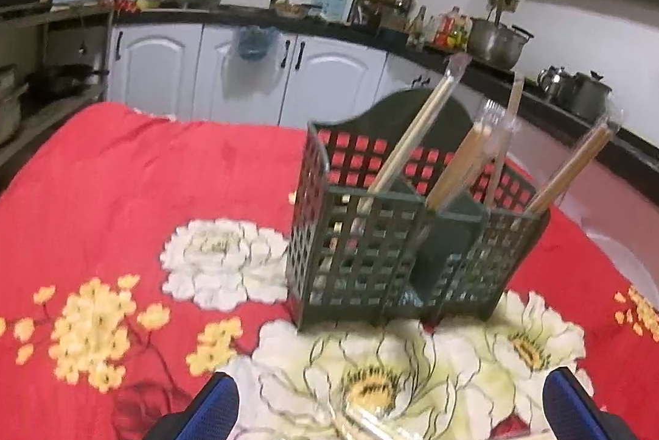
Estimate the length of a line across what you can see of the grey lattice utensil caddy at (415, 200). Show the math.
Real size: about 17.3 cm
Opposite edges: (410, 90), (422, 319)
Size in pixels = sqrt((422 - 410)^2 + (319 - 90)^2) = 229 px
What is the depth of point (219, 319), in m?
0.234
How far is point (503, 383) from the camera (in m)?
0.262
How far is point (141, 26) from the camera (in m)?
1.049
